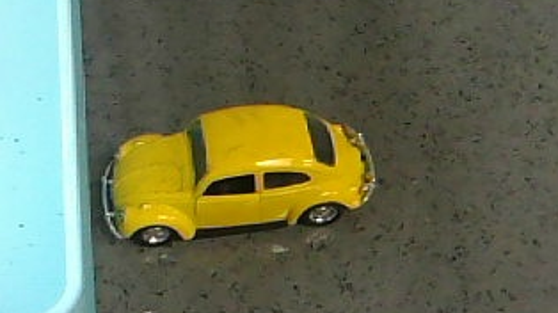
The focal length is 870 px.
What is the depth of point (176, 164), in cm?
35.2
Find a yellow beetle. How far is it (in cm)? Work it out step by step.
Position in the image: (251, 164)
Opposite edges: (229, 107), (243, 227)
Size in the image = sqrt((243 - 229)^2 + (227 - 107)^2) = 121 px
Actual size ≈ 4.9 cm
Depth = focal length * actual size / size in the image = 870 * 4.9 / 121 = 35.2 cm
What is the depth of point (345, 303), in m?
0.341
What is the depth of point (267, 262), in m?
0.355
